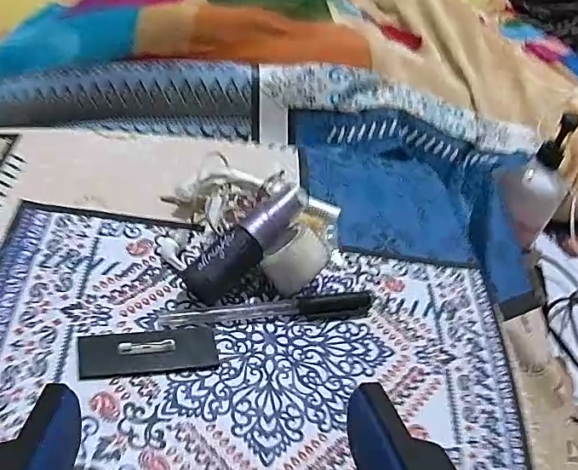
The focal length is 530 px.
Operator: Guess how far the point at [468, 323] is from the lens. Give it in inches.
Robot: 12.9 in
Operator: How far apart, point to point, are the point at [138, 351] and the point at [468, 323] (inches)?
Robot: 8.2 in
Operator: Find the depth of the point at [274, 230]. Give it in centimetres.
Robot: 29.7 cm
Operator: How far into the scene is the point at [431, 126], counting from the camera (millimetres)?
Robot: 494 mm
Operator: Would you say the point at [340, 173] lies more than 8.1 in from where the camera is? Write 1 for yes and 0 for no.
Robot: 1
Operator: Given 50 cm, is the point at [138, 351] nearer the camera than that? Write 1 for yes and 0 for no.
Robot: 1
